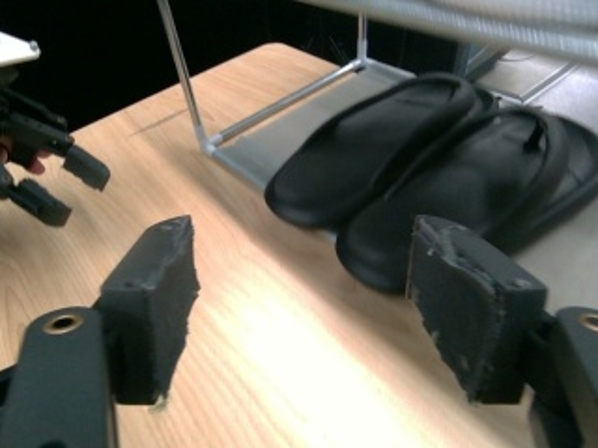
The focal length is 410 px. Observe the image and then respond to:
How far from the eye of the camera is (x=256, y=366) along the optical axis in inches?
10.90

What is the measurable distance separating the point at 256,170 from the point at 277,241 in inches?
3.75

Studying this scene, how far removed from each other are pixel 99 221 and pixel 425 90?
358 millimetres

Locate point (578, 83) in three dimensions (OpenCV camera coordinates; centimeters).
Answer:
(107.3, -54.4, 163.5)

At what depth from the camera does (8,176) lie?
0.896ft

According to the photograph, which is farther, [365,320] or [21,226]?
[21,226]

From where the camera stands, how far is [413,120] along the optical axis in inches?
15.70

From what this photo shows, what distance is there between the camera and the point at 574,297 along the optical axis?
295mm

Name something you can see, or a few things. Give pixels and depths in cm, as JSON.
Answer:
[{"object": "sandals", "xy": [443, 159], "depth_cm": 35.8}]

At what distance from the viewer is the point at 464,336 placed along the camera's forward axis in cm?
7.9

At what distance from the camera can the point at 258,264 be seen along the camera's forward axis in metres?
0.339

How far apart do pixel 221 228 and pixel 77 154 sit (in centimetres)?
13.7

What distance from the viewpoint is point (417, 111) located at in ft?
1.343

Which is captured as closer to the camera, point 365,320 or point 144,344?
point 144,344

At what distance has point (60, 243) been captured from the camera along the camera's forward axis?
37.3 centimetres

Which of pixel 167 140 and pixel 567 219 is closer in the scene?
pixel 567 219

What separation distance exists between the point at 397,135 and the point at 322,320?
191mm

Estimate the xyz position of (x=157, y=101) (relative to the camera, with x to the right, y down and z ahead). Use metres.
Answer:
(-0.195, -0.169, 0.546)
